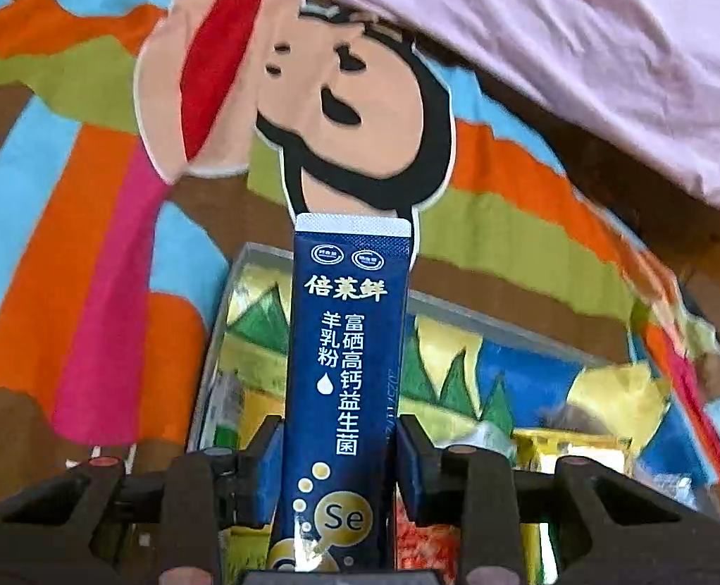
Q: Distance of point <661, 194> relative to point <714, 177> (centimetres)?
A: The vector from point <714, 177> to point <661, 194> has a length of 18.4cm.
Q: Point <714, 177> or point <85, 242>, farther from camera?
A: Of point <714, 177> and point <85, 242>, the one farther from the camera is point <714, 177>.
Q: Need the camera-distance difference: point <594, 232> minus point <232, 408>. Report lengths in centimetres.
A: The difference in camera distance, point <594, 232> minus point <232, 408>, is 30.4cm.
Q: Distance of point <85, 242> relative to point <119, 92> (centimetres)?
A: The straight-line distance between point <119, 92> and point <85, 242> is 12.4cm.
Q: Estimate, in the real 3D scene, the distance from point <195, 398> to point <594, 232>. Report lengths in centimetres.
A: Measured point to point, point <195, 398> and point <594, 232> are 46.9cm apart.
